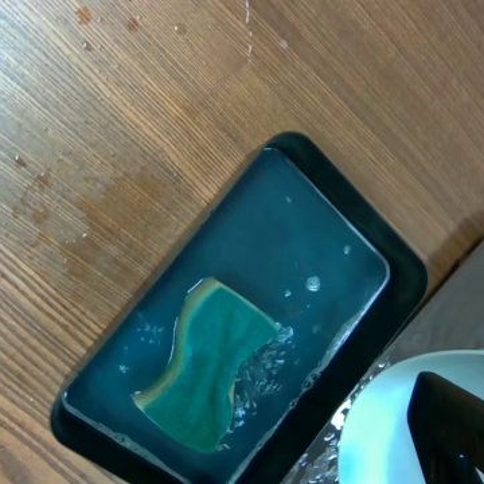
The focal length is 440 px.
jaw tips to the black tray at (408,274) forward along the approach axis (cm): 26.8
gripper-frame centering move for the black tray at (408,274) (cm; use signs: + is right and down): 19.3, 12.6
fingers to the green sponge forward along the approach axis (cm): 20.6
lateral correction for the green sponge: right
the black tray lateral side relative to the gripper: right
